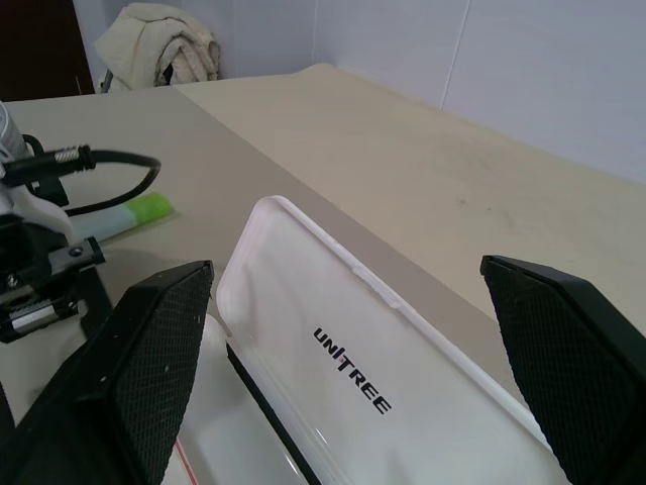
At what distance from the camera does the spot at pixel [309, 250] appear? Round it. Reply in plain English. I'd say 0.20 meters.
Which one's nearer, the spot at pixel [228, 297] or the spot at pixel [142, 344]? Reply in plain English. Should be the spot at pixel [142, 344].
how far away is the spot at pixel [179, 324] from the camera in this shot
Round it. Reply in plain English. Maybe 0.08 meters.
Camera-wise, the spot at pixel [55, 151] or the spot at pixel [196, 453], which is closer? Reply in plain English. The spot at pixel [55, 151] is in front.
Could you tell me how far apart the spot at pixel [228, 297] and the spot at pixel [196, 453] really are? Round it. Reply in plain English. Roughly 0.09 meters.
